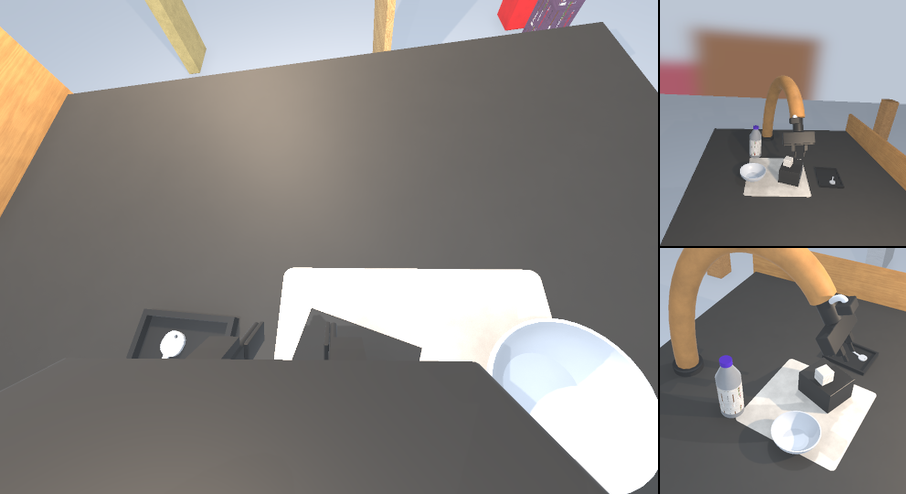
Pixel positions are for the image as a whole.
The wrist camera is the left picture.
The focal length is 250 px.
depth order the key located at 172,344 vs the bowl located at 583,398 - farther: The key.
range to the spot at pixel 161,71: 2025 mm.
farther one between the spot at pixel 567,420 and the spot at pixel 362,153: The spot at pixel 362,153.
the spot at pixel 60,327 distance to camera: 315 mm.
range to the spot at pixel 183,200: 370 mm.
